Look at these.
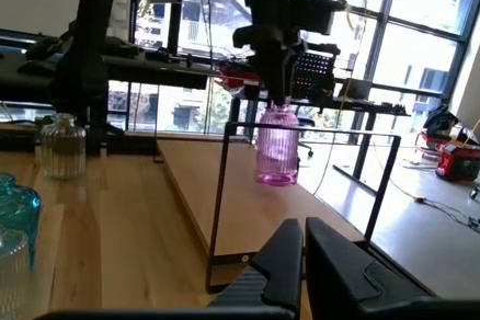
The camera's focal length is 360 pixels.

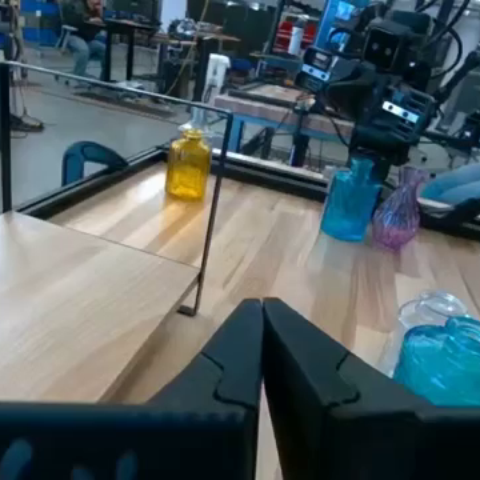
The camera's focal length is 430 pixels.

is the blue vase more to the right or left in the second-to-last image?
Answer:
left
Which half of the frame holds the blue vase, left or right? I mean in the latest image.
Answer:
right
